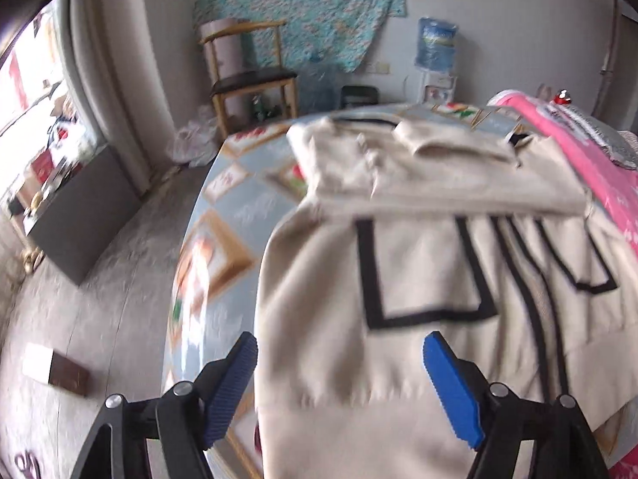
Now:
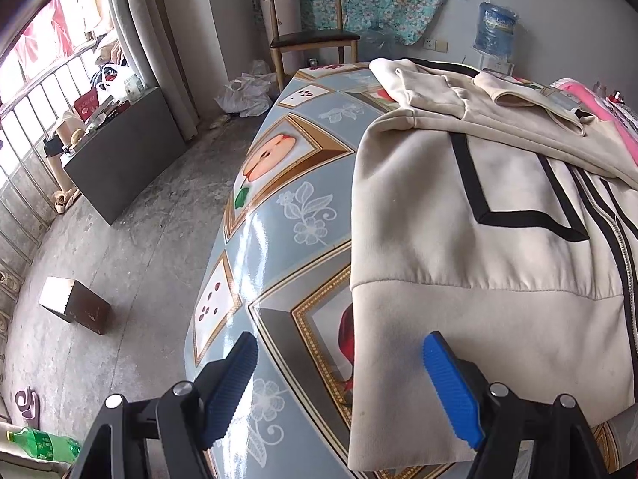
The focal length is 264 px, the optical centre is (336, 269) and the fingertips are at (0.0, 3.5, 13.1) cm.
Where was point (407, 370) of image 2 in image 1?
[298, 472]
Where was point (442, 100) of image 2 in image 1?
[351, 179]
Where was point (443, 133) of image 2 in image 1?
[348, 223]
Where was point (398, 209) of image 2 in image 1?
[290, 336]
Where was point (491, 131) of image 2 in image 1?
[400, 207]
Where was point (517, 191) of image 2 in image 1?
[419, 282]
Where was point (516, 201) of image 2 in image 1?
[416, 295]
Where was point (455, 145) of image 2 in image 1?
[359, 234]
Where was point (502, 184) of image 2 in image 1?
[404, 276]
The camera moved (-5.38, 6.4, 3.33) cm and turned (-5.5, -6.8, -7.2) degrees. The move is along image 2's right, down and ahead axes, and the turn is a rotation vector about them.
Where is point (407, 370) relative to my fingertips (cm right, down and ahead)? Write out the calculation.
Match in image 1: (298, 472)
Lens distortion: too large to triangulate
Depth ≈ 10.7 cm
Right of the camera ≈ 3.1 cm
Down from the camera ≈ 4.4 cm
From the fingertips = (right, down, depth) − fingertips = (3.1, 4.4, 10.7) − (0.0, 3.5, 13.1) = (3.1, 0.9, -2.4) cm
Would closing now pinch that exact spot? maybe
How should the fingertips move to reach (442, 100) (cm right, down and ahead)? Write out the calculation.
Match in image 1: (351, 179)
Lens distortion: too large to triangulate
Depth ≈ 22.6 cm
Right of the camera ≈ 11.5 cm
Down from the camera ≈ -18.3 cm
From the fingertips = (right, down, depth) − fingertips = (11.5, -18.3, 22.6) − (0.0, 3.5, 13.1) = (11.5, -21.8, 9.5) cm
Would closing now pinch that exact spot? no
